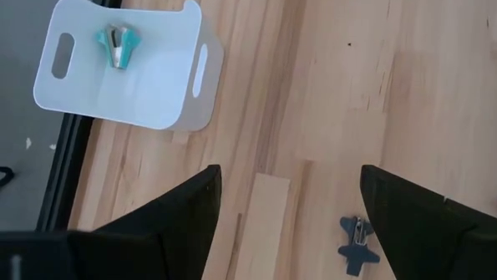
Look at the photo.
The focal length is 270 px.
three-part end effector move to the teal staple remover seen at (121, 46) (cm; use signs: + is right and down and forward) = -21, -4, 28
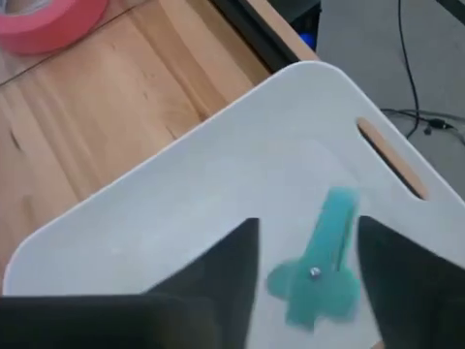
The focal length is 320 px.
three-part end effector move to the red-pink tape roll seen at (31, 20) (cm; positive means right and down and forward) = -22, -9, 19
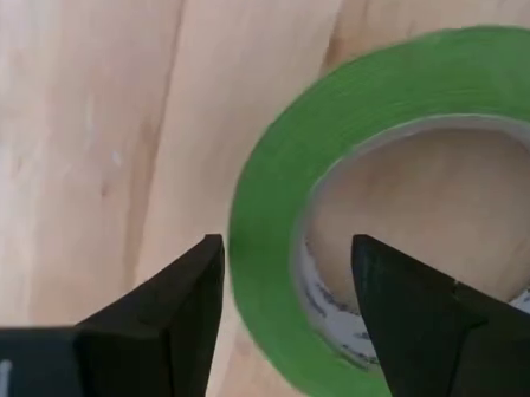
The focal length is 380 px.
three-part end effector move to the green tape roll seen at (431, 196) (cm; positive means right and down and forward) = 5, -1, 2
